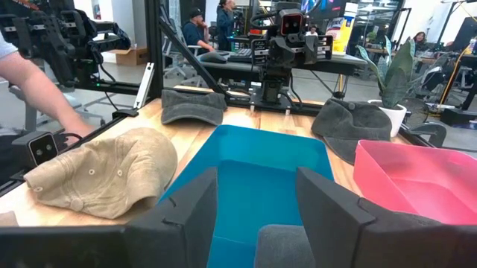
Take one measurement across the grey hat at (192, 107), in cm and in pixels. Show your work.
Actual size ≈ 17.3 cm
Edges: (162, 107), (226, 108)
Apparent size = sqrt((226 - 162)^2 + (108 - 107)^2) = 64 px
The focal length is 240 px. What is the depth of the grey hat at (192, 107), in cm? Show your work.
Distance = focal length * actual size / apparent size = 240 * 17.3 / 64 = 64.9 cm
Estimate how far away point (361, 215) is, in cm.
6.3
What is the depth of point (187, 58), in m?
0.714
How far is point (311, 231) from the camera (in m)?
0.089
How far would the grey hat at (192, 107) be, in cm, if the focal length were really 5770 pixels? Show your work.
Distance = focal length * actual size / apparent size = 5770 * 17.3 / 64 = 1559.7 cm
